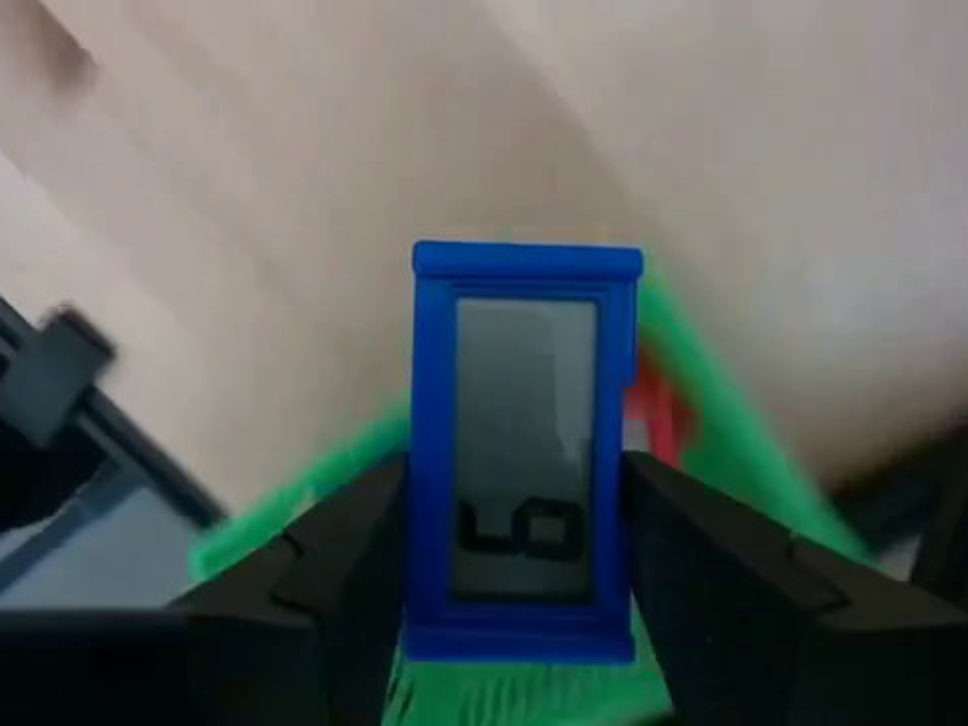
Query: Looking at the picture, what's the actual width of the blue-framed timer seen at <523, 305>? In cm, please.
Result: 3.1 cm
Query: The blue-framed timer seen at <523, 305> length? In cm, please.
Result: 6.1 cm
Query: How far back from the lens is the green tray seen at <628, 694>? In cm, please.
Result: 19.7 cm
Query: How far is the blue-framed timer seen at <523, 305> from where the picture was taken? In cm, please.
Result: 9.8 cm
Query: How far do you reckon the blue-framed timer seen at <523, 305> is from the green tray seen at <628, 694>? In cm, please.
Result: 15.3 cm
